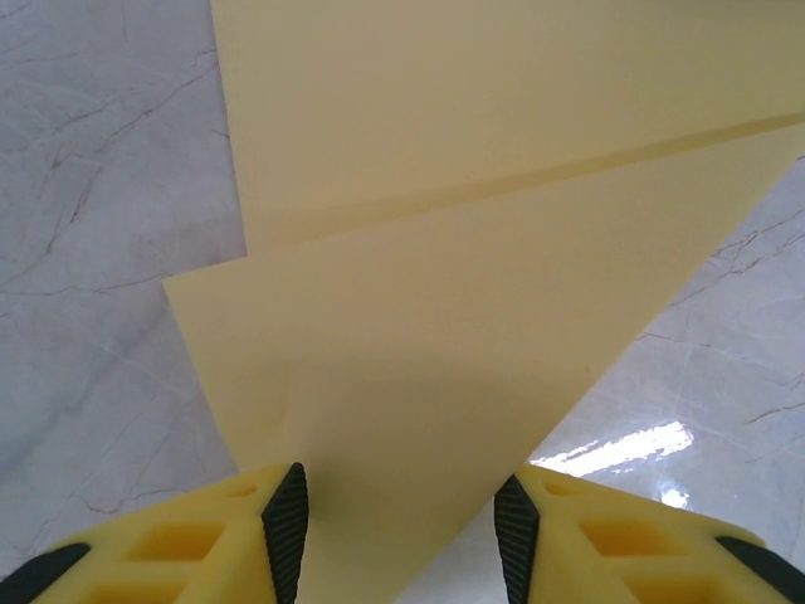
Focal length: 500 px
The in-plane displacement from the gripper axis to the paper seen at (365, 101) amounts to 7 millimeters left and 65 millimeters up.
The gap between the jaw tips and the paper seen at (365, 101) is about 81 millimeters.
